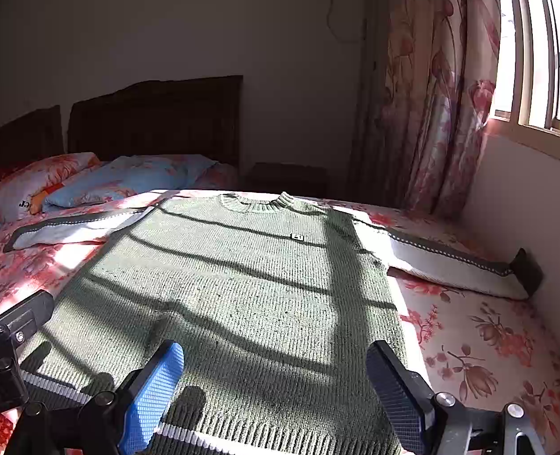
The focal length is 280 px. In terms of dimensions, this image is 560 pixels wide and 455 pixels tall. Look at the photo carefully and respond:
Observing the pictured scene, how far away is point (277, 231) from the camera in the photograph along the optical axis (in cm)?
45.8

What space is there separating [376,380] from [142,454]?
0.609 feet

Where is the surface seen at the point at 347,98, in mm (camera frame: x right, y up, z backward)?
(440, 855, -1624)

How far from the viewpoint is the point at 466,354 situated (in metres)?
0.238

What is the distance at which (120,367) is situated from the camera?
19.7 centimetres

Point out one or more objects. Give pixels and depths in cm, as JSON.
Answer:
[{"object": "sweater", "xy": [236, 311], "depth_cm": 27.5}, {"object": "bed sheet", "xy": [481, 346], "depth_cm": 24.7}]

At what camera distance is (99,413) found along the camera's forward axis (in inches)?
2.10

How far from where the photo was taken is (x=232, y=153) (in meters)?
1.798

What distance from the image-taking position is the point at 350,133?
1718 mm

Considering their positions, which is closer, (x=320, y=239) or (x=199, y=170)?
(x=320, y=239)

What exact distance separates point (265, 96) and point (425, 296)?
168.8 centimetres

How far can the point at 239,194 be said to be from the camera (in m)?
0.630

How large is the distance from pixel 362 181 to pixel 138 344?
4.481 ft

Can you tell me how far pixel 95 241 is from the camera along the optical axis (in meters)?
0.412

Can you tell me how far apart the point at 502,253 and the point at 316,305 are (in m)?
0.447

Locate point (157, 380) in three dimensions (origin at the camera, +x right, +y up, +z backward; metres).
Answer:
(-0.044, -0.054, -0.080)

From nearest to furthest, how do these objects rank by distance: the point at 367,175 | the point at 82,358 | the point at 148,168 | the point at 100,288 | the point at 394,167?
the point at 82,358 < the point at 100,288 < the point at 394,167 < the point at 148,168 < the point at 367,175

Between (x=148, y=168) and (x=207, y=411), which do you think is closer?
(x=207, y=411)
